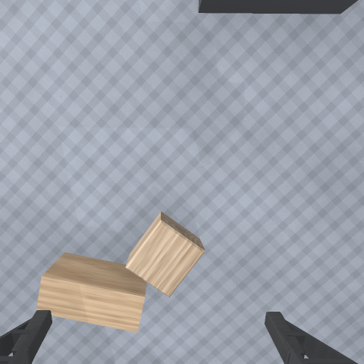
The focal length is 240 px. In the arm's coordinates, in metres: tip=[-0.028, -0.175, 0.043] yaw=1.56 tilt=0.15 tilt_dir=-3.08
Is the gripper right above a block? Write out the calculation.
Block: pixel (165, 254)
Spot straight below the gripper: (159, 259)
Gap right in the picture ≈ 0.004 m
Gap up in the picture ≈ 0.004 m
Picture right, in the arm's axes = (cos(yaw), sin(yaw)) = (cos(1.56), sin(1.56)) = (0.011, 1.000)
Picture up, in the arm's axes = (-sin(yaw), cos(yaw)) = (-1.000, 0.011)
Move = gap right × picture right + gap up × picture up = 0.004 × (0.011, 1.000) + 0.004 × (-1.000, 0.011) = (-0.004, 0.004) m
New position = tip + move = (-0.028, -0.175) + (-0.004, 0.004) = (-0.032, -0.171) m
Length of the move = √((-0.004)² + 0.004²) = 0.006 m
Lined up (within 0.02 m)? 0.006 < 0.02, so yes
